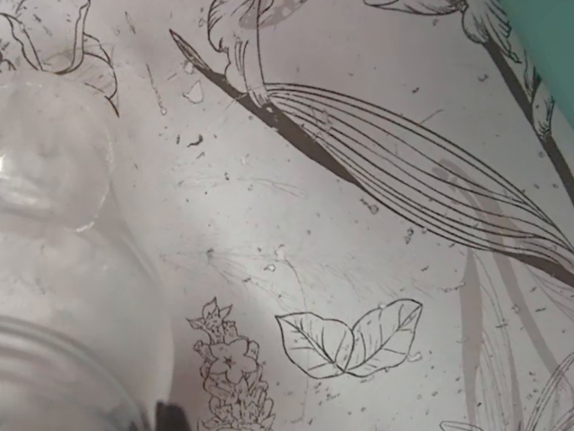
Q: Camera-to-point (x=465, y=155) range?
A: Roughly 26.5 centimetres
Q: Depth check: which is nearer the camera, point (x=519, y=338) or point (x=336, y=91)?
A: Point (x=336, y=91)
Q: From where this photo was taken, how far away is point (x=372, y=137)?
A: Roughly 24.6 centimetres
Q: How far away from the viewer does point (x=209, y=336) sit?
A: Roughly 24.1 centimetres
